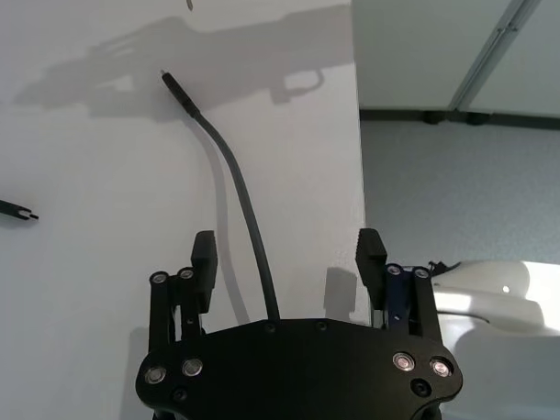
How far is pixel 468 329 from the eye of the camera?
56.4cm

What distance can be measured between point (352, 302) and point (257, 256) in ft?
0.201

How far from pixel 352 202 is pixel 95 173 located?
0.174m

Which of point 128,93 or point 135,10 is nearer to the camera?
point 128,93

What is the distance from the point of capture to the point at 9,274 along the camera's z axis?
0.190 metres

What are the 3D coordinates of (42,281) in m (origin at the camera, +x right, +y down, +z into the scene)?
(-0.127, 0.038, 0.190)

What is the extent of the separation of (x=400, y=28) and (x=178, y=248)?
1.038 meters

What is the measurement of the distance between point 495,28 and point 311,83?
3.160 feet

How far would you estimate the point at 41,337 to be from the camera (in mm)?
174

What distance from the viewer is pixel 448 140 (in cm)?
135.7

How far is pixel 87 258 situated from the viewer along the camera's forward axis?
0.202 m

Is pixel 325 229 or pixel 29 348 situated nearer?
pixel 29 348

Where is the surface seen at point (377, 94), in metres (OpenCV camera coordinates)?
(0.330, -0.389, 1.220)

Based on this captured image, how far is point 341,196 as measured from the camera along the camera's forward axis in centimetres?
25.7

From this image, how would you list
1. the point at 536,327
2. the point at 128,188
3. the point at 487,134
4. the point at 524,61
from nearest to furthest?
the point at 128,188
the point at 536,327
the point at 524,61
the point at 487,134

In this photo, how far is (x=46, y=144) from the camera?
24.4 centimetres

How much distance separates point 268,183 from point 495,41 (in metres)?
1.090

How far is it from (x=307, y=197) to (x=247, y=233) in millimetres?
51

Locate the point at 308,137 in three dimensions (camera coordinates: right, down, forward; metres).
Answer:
(0.023, -0.057, 0.285)

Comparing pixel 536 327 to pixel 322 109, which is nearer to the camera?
pixel 322 109

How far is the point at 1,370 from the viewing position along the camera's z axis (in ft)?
0.539

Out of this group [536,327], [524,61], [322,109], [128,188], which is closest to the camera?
[128,188]

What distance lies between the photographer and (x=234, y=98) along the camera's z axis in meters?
0.297
